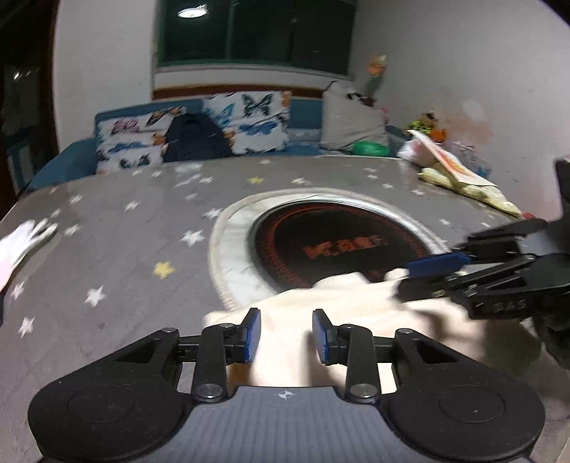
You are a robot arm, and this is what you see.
The grey star-print table at column 124, row 249 is how far from the dark backpack at column 196, row 138 in centimetres? Tell me briefly. Answer: They're about 127.3 centimetres apart.
What's the depth of the grey star-print table at column 124, row 249 in this frame in centimetres? Tell me briefly. Answer: Roughly 25.1 centimetres.
What's the camera's distance to the round black hotplate at column 334, row 246 in centimetres? Tell me briefly. Answer: Maybe 30.3 centimetres.
Which is more close to camera, the dark backpack at column 196, row 138 or the surface at column 299, row 162? Tell me briefly. Answer: The surface at column 299, row 162 is closer.
Which is the more faraway one, the surface at column 410, row 208 or the surface at column 158, row 130? Tell me briefly. Answer: The more distant is the surface at column 158, row 130.
The surface at column 285, row 32 — depth in centimetres? Tell me briefly. Answer: Roughly 204.2 centimetres.
Which is farther from the spot the photo was taken from, the surface at column 512, row 181 or the surface at column 394, row 159? Tell me briefly. Answer: The surface at column 512, row 181 is further away.
Find out if the surface at column 153, row 43 is farther than 88 centimetres from the camera
Return a boolean. Answer: True
